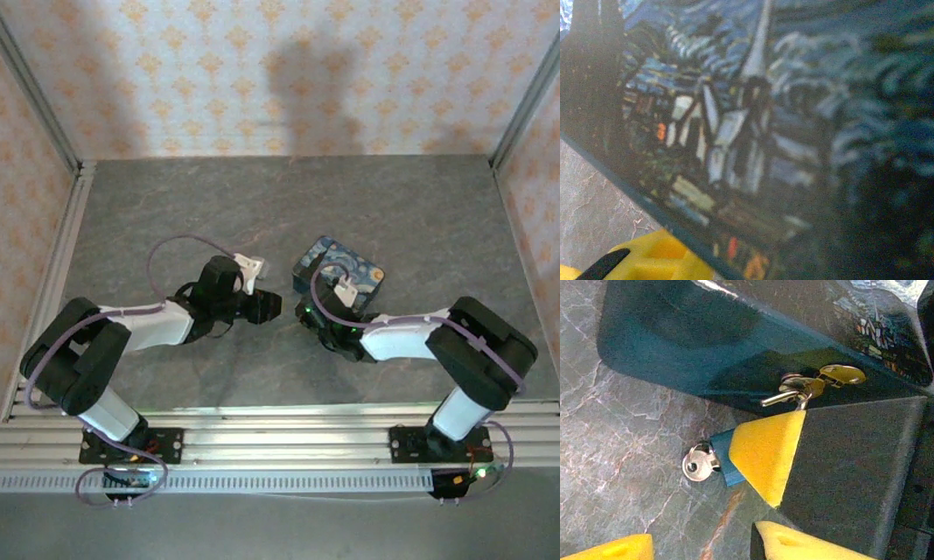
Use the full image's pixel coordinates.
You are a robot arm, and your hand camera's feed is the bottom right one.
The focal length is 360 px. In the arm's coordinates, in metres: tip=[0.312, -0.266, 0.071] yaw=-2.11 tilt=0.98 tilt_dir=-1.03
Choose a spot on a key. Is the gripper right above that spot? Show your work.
Key: at (793, 384)
Spot straight below the gripper: (616, 543)
Offset right in the picture ~ 0.053 m
Offset up in the picture ~ 0.063 m
Picture right, in the arm's axes = (cos(yaw), sin(yaw)) = (cos(-2.11), sin(-2.11)) = (-0.513, -0.858)
Picture up, in the arm's axes = (-sin(yaw), cos(yaw)) = (0.858, -0.513)
Move = offset right * picture right + offset up * picture up = 0.053 * (-0.513, -0.858) + 0.063 * (0.858, -0.513) = (0.027, -0.078) m
Goal = tip + move = (0.312, -0.266) + (0.027, -0.078) = (0.339, -0.344) m
Distance to move = sqrt(0.027**2 + (-0.078)**2) = 0.083 m
Lined up (within 0.02 m)? 0.083 >= 0.02, so no
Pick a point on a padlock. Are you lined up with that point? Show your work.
Padlock: at (725, 461)
Spot straight below the gripper: (616, 543)
Offset right in the picture ~ 0.043 m
Offset up in the picture ~ 0.035 m
Picture right, in the arm's axes = (cos(yaw), sin(yaw)) = (cos(-2.11), sin(-2.11)) = (-0.513, -0.858)
Picture up, in the arm's axes = (-sin(yaw), cos(yaw)) = (0.858, -0.513)
Move = offset right * picture right + offset up * picture up = 0.043 * (-0.513, -0.858) + 0.035 * (0.858, -0.513) = (0.008, -0.055) m
Goal = tip + move = (0.312, -0.266) + (0.008, -0.055) = (0.320, -0.321) m
Distance to move = sqrt(0.008**2 + (-0.055)**2) = 0.056 m
Lined up (within 0.02 m)? 0.056 >= 0.02, so no
